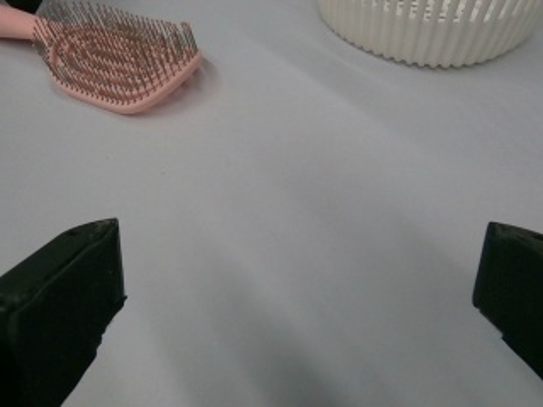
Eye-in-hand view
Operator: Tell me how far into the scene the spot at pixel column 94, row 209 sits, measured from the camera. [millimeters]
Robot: Its depth is about 192 millimeters.
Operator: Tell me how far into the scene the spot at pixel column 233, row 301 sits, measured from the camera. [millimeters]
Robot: Its depth is about 158 millimeters.
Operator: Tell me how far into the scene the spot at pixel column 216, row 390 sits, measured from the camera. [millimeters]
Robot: Its depth is about 138 millimeters.
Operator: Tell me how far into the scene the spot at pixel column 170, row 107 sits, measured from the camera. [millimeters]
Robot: Its depth is about 234 millimeters.
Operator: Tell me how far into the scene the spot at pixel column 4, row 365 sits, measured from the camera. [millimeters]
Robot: Its depth is about 56 millimeters.
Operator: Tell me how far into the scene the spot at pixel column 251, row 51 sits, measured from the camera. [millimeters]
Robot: Its depth is about 260 millimeters.
